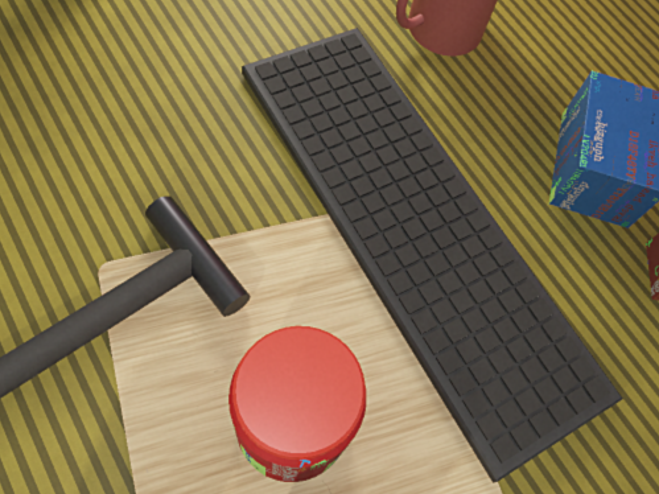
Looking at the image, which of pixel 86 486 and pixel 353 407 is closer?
pixel 353 407

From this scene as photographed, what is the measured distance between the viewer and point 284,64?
0.593 m

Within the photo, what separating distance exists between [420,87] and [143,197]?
0.963 ft

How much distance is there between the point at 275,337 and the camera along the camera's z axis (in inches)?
14.42

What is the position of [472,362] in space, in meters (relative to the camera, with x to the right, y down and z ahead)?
(0.114, 0.093, 0.478)

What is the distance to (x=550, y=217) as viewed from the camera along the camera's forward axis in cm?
56.6

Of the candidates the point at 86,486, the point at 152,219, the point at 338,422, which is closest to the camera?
the point at 338,422

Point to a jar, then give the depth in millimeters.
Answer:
(296,402), 350 millimeters

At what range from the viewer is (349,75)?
594 millimetres

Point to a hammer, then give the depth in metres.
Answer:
[99, 316], 0.458 metres

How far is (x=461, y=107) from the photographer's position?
2.016ft

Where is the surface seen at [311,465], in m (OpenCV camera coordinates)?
(-0.011, 0.129, 0.354)

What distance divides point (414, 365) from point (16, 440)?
0.981 ft

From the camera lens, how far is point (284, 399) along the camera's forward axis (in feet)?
1.148

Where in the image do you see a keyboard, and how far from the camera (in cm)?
[432, 252], 51.7 cm

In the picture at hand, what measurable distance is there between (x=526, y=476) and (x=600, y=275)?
0.198m

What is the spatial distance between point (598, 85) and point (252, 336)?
1.276 ft

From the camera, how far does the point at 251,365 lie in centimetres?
35.7

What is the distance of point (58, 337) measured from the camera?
44.7 centimetres
